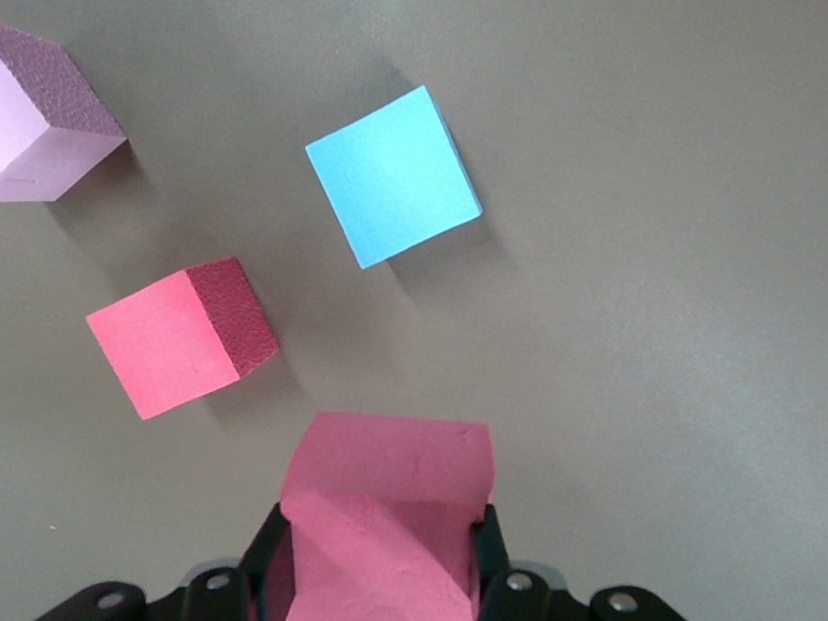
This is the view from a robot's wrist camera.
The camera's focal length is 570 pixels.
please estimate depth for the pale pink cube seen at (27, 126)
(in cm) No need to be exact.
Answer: 26 cm
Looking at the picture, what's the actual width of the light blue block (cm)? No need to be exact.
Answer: 6 cm
